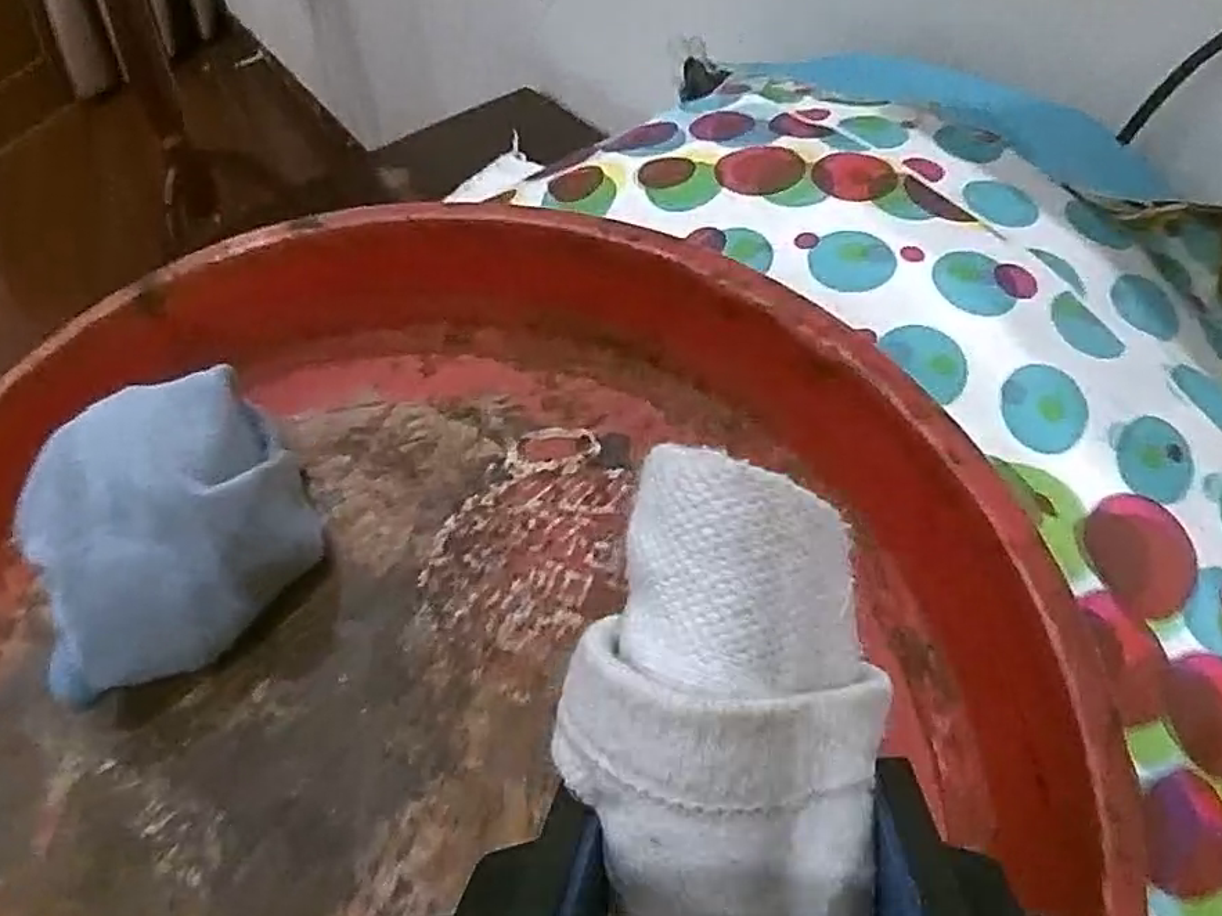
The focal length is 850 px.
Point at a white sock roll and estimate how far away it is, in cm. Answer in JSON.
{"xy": [727, 732], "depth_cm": 9.4}
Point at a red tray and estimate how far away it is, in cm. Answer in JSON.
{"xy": [1017, 649], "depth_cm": 15.5}
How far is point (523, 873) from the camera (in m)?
0.089
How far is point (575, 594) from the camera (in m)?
0.190
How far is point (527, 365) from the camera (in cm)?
22.4
